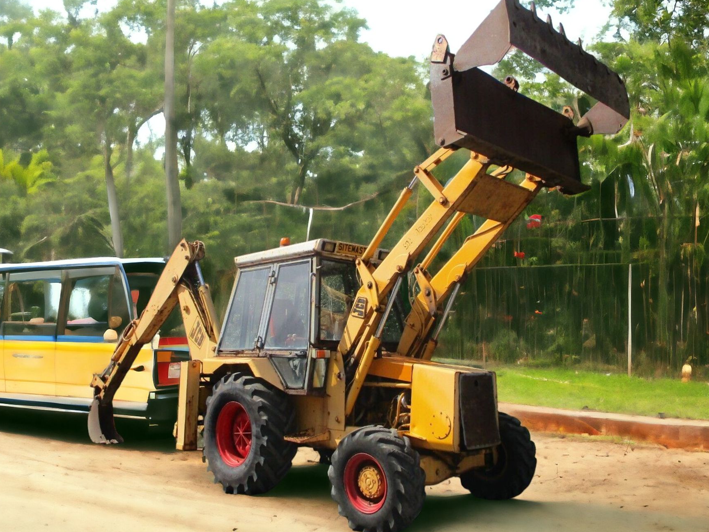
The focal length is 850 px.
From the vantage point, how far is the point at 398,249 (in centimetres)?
696

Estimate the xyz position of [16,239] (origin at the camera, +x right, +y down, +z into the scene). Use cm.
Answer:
(-1298, -103, 3265)

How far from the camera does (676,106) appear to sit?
1569 cm

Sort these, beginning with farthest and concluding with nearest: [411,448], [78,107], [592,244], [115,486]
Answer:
[78,107] > [592,244] > [115,486] > [411,448]

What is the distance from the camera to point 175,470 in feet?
29.1

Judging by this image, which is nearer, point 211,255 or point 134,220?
point 211,255

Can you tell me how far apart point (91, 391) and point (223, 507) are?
3969 mm

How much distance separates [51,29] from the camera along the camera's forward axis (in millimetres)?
30617

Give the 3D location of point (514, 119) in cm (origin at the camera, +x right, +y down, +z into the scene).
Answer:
(124, -114, 663)

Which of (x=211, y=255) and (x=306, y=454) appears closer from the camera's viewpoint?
(x=306, y=454)

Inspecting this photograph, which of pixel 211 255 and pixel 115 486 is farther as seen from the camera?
pixel 211 255

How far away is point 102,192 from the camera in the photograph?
33.6 m

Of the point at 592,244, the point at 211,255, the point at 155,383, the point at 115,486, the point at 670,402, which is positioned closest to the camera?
the point at 115,486

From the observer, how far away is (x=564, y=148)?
7153 millimetres

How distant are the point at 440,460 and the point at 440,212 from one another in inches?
78.1

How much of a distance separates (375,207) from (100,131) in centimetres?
1385

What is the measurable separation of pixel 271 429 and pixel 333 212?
15.6 meters

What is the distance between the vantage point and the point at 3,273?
38.6 ft

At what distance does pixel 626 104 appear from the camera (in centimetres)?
690

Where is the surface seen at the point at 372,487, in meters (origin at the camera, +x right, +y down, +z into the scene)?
(0.13, 1.68, 6.47)

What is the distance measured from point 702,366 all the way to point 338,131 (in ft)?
41.1

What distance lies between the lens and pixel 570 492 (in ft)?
26.7

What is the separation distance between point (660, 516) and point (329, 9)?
21495mm
